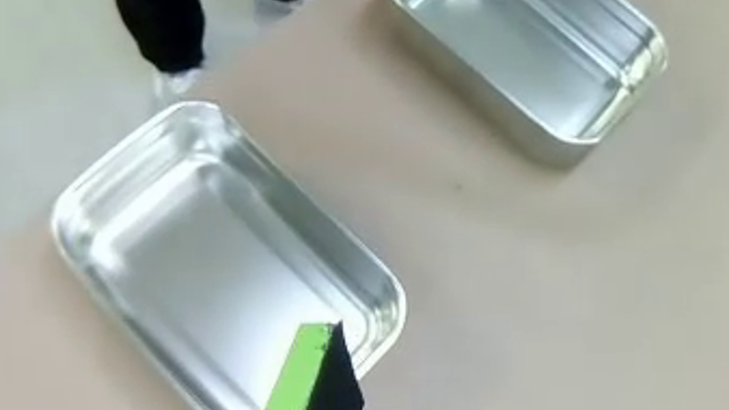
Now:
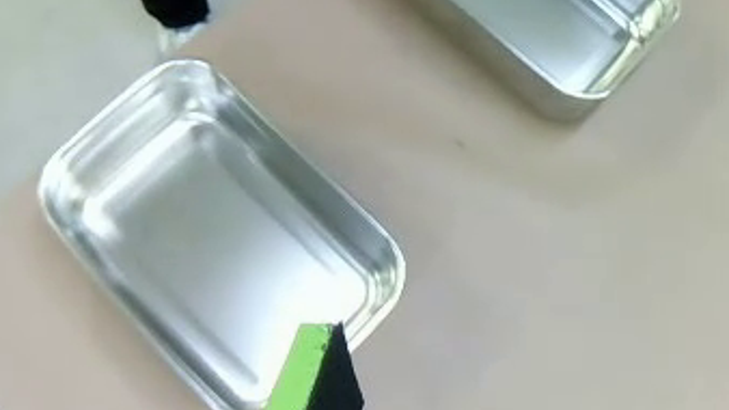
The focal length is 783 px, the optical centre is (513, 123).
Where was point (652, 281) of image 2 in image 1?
[642, 319]
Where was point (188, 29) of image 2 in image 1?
[183, 74]
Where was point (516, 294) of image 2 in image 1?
[511, 331]
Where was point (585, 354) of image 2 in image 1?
[577, 389]
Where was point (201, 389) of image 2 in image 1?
out of view
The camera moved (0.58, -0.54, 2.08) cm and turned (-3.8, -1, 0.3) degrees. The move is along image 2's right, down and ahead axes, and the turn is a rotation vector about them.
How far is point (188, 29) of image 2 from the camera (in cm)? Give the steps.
Match in image 1: (183, 74)
Lens distortion: too large to triangulate
Estimated depth: about 138.4 cm
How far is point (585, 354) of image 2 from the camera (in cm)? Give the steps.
Match in image 1: (577, 389)
Lens distortion: too large to triangulate
Estimated depth: about 46.0 cm
